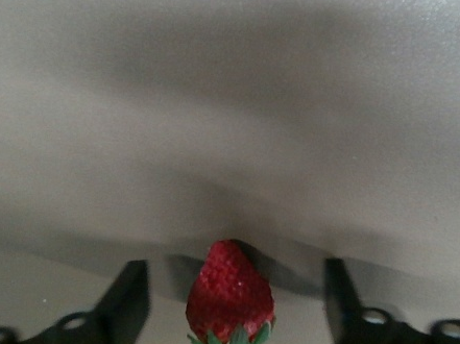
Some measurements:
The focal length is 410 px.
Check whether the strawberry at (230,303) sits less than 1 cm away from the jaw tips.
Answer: no
